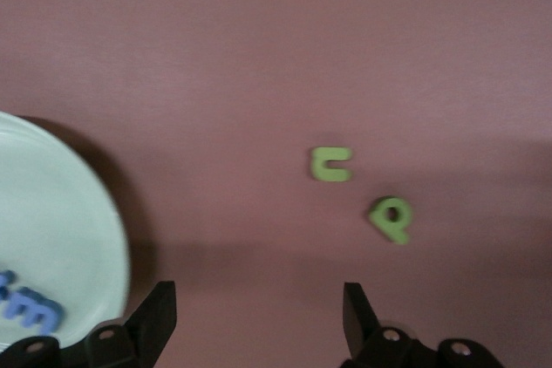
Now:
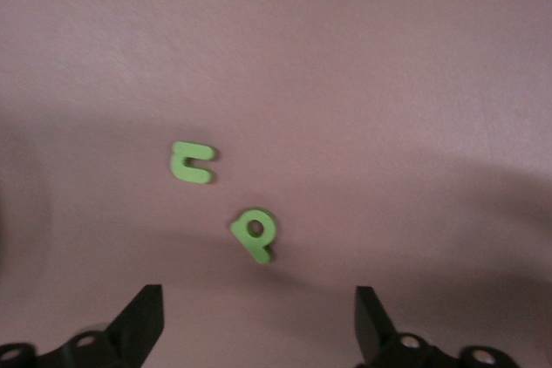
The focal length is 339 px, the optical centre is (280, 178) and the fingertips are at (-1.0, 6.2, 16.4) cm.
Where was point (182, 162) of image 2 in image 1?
[323, 165]
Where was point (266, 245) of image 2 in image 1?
[401, 228]
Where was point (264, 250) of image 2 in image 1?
[402, 233]
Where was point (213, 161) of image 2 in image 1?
[349, 161]
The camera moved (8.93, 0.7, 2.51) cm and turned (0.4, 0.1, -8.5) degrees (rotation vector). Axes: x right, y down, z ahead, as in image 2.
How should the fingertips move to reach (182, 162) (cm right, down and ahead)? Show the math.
In image 1: (323, 165)
Lens distortion: small
With the camera's turn undone = (323, 165) rotated by (-0.4, -0.1, 8.5) degrees = (324, 174)
Disparity in x = 324 − 182 = 142 px
Pixels from centre = 324 − 280 = 44 px
Depth = (focal length × move right − pixels from centre × move ahead) ÷ disparity = (339 × 8.93 − 44 × 2.51) ÷ 142 = (3027.27 − 110.44) ÷ 142 = 2916.83 ÷ 142 = 20.5 cm
Right of the camera = (x − centre x) × depth ÷ focal length = (182 − 280) × 20.5 ÷ 339 = -5.9 cm
Down from the camera = (y − centre y) × depth ÷ focal length = (162 − 178) × 20.5 ÷ 339 = -1.0 cm
Offset = (right, down, depth) − fingertips = (-5.9, -1.0, 20.5) − (-1.0, 6.2, 16.4) = (-4.9, -7.2, 4.1) cm
Would closing now pinch that exact spot? no
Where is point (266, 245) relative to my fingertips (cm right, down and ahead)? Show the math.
In image 1: (401, 228)
Lens distortion: small
With the camera's turn undone = (401, 228) rotated by (-0.4, -0.1, 8.5) degrees = (392, 248)
Disparity in x = 392 − 266 = 126 px
Pixels from centre = 392 − 280 = 112 px
Depth = (focal length × move right − pixels from centre × move ahead) ÷ disparity = (339 × 8.93 − 112 × 2.51) ÷ 126 = (3027.27 − 281.12) ÷ 126 = 2746.15 ÷ 126 = 21.8 cm
Right of the camera = (x − centre x) × depth ÷ focal length = (266 − 280) × 21.8 ÷ 339 = -0.9 cm
Down from the camera = (y − centre y) × depth ÷ focal length = (245 − 178) × 21.8 ÷ 339 = 4.3 cm
Offset = (right, down, depth) − fingertips = (-0.9, 4.3, 21.8) − (-1.0, 6.2, 16.4) = (0.1, -1.9, 5.4) cm
Would closing now pinch that exact spot? no
